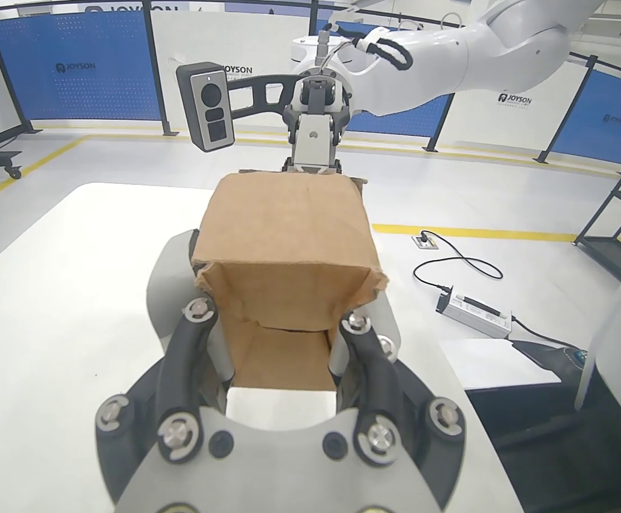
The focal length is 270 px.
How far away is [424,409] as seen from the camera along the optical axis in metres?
0.07

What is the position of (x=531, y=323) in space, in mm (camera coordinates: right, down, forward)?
(981, 295, 1236)

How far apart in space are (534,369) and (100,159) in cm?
284.0

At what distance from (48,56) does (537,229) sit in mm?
4261

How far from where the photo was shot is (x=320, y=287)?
103mm

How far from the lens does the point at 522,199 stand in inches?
89.78

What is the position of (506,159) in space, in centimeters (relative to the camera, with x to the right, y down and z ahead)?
(215.9, -107.5, 307.3)

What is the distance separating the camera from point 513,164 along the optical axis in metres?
2.95

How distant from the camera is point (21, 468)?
0.16 metres

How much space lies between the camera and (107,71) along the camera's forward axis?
7.080 feet

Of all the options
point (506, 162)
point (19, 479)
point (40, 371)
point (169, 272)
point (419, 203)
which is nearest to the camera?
point (169, 272)

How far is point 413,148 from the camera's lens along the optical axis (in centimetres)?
304.5

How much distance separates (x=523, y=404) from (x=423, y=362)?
17.60 inches

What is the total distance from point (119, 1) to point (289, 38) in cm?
149.2

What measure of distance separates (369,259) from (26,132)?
3.91m

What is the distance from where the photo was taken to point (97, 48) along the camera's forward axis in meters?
2.03

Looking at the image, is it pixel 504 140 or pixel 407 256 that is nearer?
pixel 407 256

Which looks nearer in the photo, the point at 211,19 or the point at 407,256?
the point at 407,256

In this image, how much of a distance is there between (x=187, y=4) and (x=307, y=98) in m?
3.09

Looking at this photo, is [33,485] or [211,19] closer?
[33,485]

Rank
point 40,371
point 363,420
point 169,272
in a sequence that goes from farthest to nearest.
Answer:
point 40,371 → point 169,272 → point 363,420

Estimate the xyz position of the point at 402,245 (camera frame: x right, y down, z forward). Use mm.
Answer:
(532, -61, 1607)

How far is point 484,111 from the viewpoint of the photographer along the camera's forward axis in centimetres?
291.9
